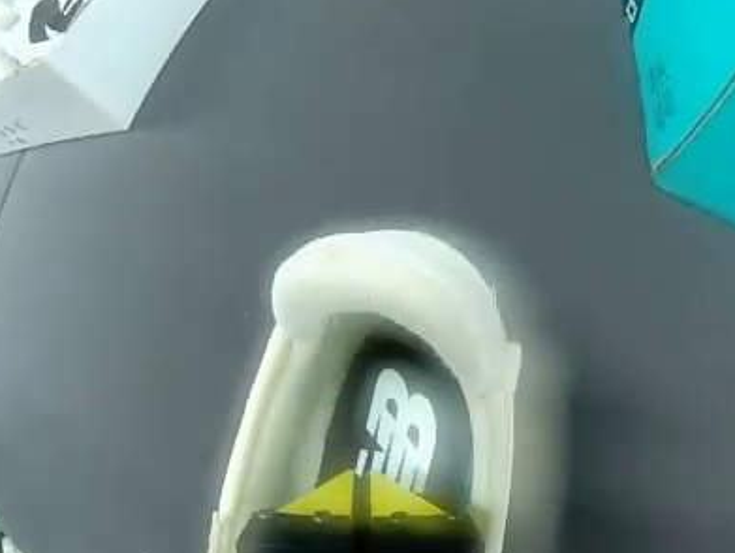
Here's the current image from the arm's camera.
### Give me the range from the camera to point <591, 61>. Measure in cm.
approximately 20.0 cm

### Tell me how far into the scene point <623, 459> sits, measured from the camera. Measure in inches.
approximately 5.7 in

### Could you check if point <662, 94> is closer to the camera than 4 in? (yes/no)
no

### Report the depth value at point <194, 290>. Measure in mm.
approximately 206 mm

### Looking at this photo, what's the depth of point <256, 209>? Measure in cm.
approximately 21.0 cm

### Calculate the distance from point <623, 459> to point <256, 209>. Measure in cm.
approximately 22.9 cm

